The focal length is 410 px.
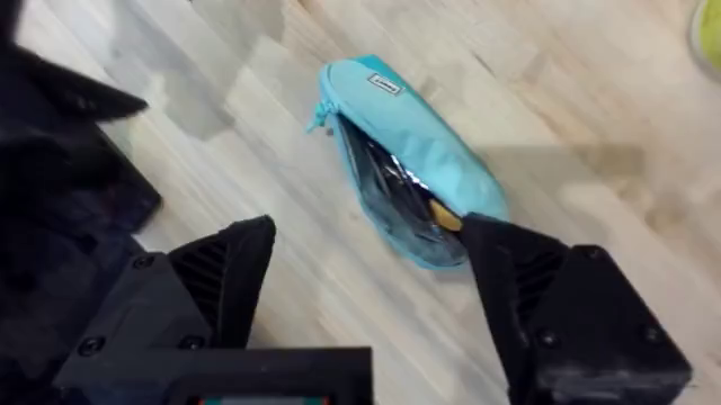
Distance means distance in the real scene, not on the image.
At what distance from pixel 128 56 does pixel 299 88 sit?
22.5 centimetres

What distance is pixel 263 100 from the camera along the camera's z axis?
47.1 centimetres

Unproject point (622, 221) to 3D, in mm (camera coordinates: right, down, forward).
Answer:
(250, 24, 400)

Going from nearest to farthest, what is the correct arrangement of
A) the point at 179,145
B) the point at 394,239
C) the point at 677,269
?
the point at 394,239, the point at 677,269, the point at 179,145

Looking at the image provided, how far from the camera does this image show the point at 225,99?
1.577 feet

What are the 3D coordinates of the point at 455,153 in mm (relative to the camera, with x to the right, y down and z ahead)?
(81, -39, 371)

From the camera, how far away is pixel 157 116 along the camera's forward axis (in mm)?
504

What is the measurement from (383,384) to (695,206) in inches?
14.54

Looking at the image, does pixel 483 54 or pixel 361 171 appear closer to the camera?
pixel 361 171

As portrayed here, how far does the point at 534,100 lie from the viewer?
40.6cm

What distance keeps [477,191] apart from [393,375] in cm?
24.8

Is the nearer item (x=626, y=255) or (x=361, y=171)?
(x=361, y=171)

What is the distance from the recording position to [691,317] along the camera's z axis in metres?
0.395

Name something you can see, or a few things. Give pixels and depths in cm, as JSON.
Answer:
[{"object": "pens", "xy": [397, 194], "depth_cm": 39.8}]

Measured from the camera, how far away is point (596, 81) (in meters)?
0.392

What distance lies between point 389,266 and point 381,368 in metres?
0.124

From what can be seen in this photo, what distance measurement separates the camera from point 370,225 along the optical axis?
1.510 ft

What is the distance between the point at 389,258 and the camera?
1.509 ft
